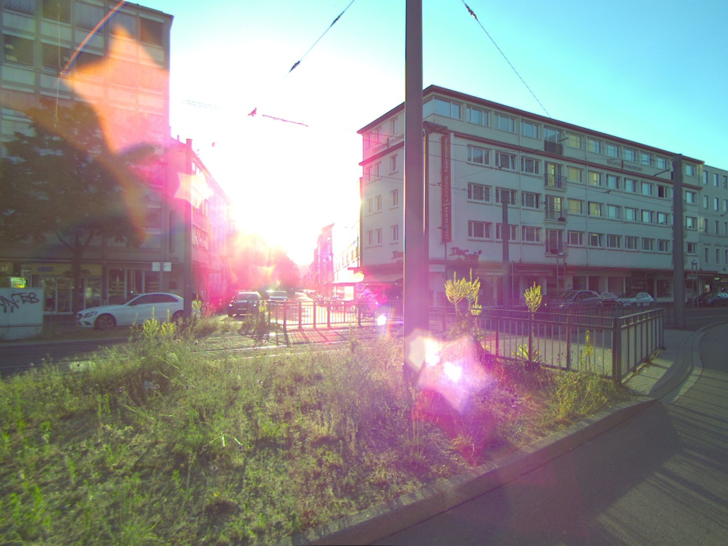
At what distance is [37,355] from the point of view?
8.88 metres

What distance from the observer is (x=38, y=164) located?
21.3 metres

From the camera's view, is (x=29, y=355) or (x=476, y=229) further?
(x=476, y=229)

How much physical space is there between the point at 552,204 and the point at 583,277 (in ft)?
24.6

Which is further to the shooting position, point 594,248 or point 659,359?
point 594,248

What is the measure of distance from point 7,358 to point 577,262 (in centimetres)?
3963

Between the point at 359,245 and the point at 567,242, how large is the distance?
18.9 meters

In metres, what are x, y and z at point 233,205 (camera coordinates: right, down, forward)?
(-18.71, -9.19, 63.59)

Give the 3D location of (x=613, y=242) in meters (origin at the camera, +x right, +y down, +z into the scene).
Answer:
(24.71, -2.91, 45.10)

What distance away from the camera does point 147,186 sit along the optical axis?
2978 cm

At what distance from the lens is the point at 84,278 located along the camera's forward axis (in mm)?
27870

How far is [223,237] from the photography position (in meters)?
54.5

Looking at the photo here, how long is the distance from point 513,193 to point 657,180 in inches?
890

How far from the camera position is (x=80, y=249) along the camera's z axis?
24036mm

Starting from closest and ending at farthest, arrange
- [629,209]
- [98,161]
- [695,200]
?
[98,161]
[629,209]
[695,200]

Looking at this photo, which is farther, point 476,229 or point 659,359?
point 476,229

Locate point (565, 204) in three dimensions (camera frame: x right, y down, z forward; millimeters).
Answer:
(18370, -6026, 41455)

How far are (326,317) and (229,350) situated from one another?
8941mm

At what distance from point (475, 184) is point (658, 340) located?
2620 cm

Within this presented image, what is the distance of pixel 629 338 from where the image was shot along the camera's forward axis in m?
7.56

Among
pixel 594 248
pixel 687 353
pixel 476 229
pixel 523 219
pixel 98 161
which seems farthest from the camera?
pixel 594 248

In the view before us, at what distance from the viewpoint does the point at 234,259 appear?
2501 inches

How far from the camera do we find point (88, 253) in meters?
28.0
